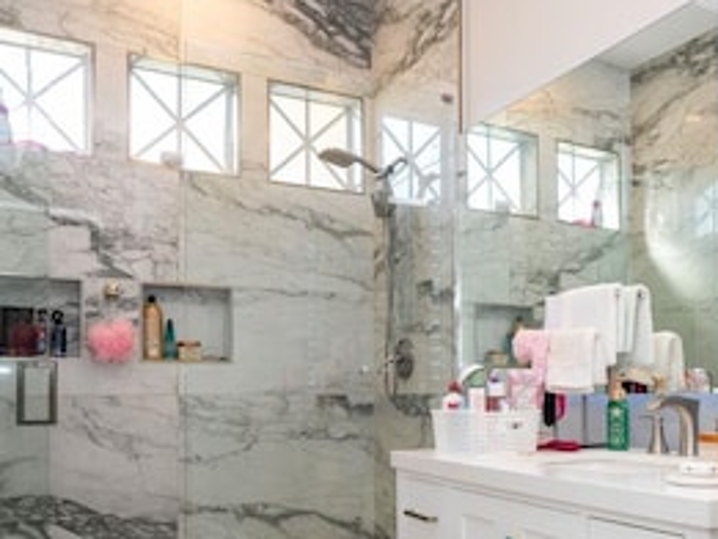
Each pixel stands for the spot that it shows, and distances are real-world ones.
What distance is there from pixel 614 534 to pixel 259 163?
2.46m

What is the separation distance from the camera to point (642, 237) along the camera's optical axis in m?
1.97

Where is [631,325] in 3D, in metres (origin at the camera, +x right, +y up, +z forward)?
(0.73, -0.15, 1.95)

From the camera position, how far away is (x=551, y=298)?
2254 mm

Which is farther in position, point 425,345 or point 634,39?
point 425,345

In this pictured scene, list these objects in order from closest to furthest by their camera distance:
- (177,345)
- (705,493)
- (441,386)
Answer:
(705,493), (441,386), (177,345)

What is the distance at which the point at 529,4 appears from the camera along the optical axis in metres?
2.49

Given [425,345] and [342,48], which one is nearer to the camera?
[425,345]

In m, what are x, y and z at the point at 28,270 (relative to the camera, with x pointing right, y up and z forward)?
(-1.18, -0.03, 3.09)

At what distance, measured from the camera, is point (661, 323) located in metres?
1.89

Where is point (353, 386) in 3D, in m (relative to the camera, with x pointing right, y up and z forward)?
(-0.01, -0.51, 3.28)

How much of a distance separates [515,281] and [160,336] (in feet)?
5.03

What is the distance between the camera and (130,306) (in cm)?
323

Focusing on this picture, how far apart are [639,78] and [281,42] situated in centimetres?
184

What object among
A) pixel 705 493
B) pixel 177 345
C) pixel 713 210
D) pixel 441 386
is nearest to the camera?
pixel 705 493

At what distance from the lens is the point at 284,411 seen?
319cm

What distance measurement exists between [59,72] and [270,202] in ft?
2.95

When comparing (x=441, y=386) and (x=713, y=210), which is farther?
(x=441, y=386)

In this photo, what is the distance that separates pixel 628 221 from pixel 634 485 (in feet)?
3.11

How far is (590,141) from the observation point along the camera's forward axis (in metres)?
2.17

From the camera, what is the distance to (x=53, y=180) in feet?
10.5

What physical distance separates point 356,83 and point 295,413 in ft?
4.82

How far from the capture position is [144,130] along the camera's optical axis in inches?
132
